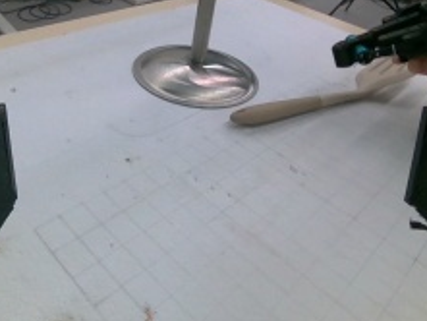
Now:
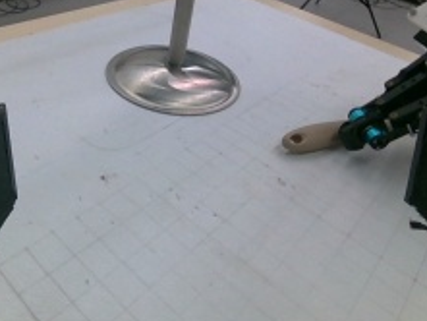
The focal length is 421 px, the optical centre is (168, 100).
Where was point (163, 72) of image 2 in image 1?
[185, 69]
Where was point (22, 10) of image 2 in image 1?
[54, 16]
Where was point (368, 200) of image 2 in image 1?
[375, 188]
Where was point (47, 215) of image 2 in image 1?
[77, 189]
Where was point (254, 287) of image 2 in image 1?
[261, 257]
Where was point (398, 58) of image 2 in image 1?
hidden
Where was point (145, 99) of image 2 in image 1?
[169, 93]
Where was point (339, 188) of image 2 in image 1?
[348, 177]
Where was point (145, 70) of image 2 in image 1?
[169, 67]
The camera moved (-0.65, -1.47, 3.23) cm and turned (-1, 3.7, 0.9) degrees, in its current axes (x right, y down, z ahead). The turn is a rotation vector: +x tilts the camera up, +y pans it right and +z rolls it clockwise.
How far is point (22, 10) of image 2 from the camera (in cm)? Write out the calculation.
Same point in image 1: (54, 16)
Lens distortion: small
With the camera's turn undone = (54, 16) rotated by (1, -3.7, -0.9) degrees = (22, 9)
Shift in y = 9 − 10 = -1 px, too small to triangulate
Depth ≈ 210.8 cm
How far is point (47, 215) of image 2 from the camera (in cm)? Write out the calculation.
Same point in image 1: (77, 189)
Lens distortion: small
With the camera's turn undone = (77, 189) rotated by (1, -3.7, -0.9) degrees = (50, 184)
Shift in y = 184 − 215 = -31 px
Pixels from centre = 184 − 100 = 84 px
Depth = (focal length × move down − pixels from centre × move ahead) ÷ shift = (421 × (-1.47) − 84 × 3.23) ÷ (-31) = (-618.87 − 271.32) ÷ (-31) = -890.19 ÷ (-31) = 28.7 cm
